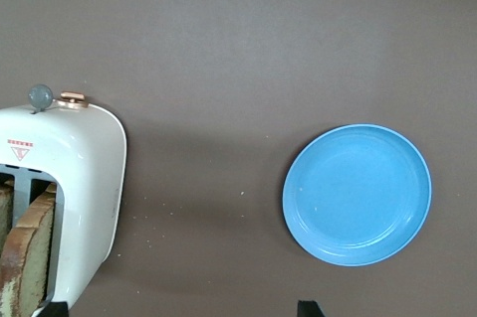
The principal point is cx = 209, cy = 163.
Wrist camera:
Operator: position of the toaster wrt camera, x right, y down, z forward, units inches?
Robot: (-5.4, -0.8, 14.2)
